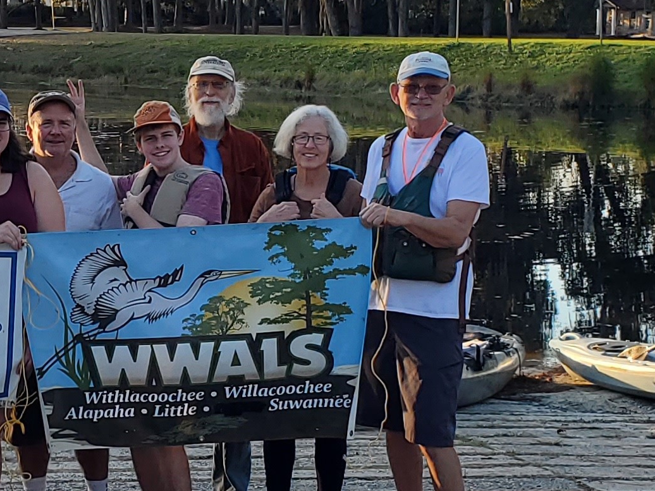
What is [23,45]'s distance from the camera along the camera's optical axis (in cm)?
6094

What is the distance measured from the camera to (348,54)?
5272 centimetres

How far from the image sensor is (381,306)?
6.03 metres

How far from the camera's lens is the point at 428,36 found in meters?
60.0

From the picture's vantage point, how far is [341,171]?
613 centimetres

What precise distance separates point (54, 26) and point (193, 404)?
7277 cm

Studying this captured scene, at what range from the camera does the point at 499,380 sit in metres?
13.6

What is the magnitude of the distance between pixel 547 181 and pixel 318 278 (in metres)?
27.1

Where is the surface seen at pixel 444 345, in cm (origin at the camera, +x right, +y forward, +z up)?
(39, 593, -35)

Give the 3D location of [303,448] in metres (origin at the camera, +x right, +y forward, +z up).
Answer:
(-0.15, 9.44, -1.14)

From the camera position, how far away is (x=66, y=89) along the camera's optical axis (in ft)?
21.3

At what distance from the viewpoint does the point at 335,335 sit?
6104mm

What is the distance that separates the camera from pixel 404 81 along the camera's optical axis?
19.8ft

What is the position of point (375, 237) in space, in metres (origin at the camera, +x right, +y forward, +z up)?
(0.16, 6.06, 0.03)

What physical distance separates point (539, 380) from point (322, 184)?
392 inches

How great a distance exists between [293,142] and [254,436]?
109 cm

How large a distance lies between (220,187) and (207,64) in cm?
71

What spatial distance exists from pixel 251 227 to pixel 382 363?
70 cm
